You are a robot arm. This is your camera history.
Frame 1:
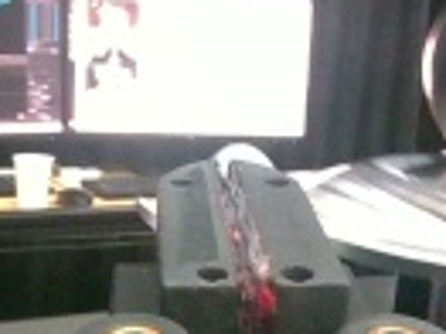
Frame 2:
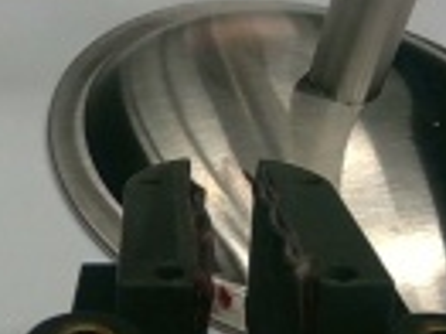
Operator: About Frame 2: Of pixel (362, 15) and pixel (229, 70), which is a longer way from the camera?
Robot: pixel (229, 70)
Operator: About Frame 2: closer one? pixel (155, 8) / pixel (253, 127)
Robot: pixel (253, 127)
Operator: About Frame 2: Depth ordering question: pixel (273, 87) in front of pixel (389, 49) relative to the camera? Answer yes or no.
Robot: No.
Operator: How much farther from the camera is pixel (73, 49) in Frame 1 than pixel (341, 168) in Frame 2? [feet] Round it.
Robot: 5
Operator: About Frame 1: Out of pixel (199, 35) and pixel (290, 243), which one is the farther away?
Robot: pixel (199, 35)
